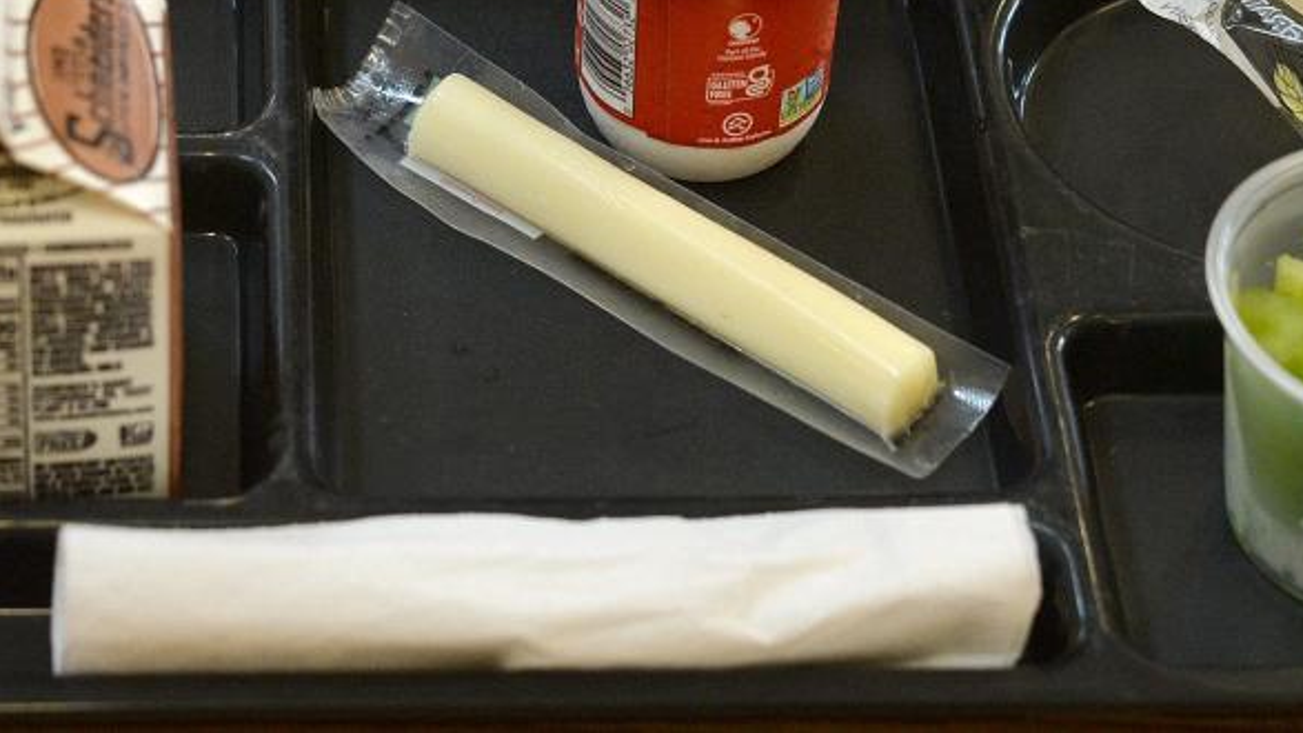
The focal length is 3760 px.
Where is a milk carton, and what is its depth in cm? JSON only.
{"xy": [9, 229], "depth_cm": 59.5}
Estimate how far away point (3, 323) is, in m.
0.60
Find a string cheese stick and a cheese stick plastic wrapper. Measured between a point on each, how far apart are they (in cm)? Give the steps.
String cheese stick: at (678, 254), depth ≈ 67.5 cm
Cheese stick plastic wrapper: at (653, 252), depth ≈ 67.7 cm
Gap in the image plane ≈ 0.4 cm
Depth gap = 67.7 − 67.5 = 0.2 cm
Straight-line distance = √(gap in the image plane² + depth gap²) = √(0.4² + 0.2²) = 0.4 cm
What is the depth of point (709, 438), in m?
0.66
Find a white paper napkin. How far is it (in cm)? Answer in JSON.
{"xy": [551, 591], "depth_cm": 61.0}
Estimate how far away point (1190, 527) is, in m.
0.66
